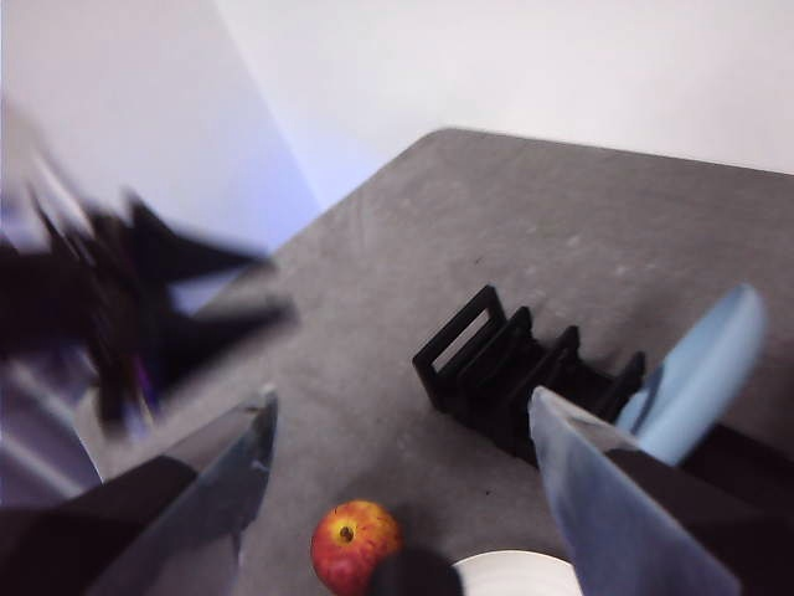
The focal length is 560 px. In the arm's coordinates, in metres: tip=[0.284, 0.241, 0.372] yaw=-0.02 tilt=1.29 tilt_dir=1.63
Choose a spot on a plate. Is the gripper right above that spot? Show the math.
Plate: at (521, 577)
Spot straight below the gripper: below the picture
Offset right in the picture ≈ 0.007 m
Offset up in the picture ≈ 0.114 m
Picture right, in the arm's axes = (cos(yaw), sin(yaw)) = (cos(-0.02), sin(-0.02)) = (1.000, -0.020)
Picture up, in the arm's axes = (-sin(yaw), cos(yaw)) = (0.020, 1.000)
Move = offset right * picture right + offset up * picture up = 0.007 * (1.000, -0.020) + 0.114 * (0.020, 1.000) = (0.009, 0.114) m
New position = tip + move = (0.284, 0.241) + (0.009, 0.114) = (0.293, 0.355) m
Distance to move = sqrt(0.009^2 + 0.114^2) = 0.114 m
Lined up (within 0.02 m)? 0.114 >= 0.02, so no
